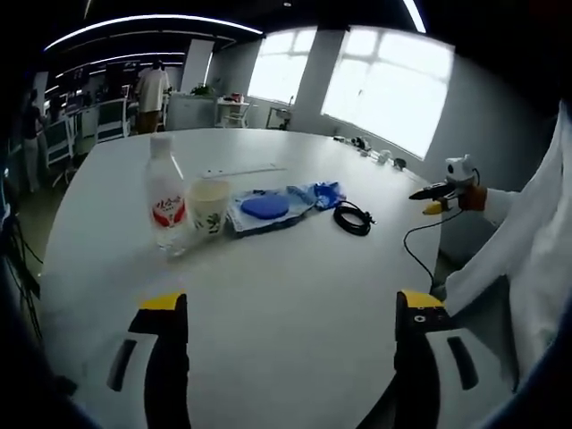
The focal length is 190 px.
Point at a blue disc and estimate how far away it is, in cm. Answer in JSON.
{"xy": [266, 207], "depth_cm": 39.5}
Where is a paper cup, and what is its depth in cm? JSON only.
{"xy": [207, 196], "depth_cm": 26.7}
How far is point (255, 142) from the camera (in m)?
0.846
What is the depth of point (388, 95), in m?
1.941
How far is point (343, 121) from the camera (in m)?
2.503
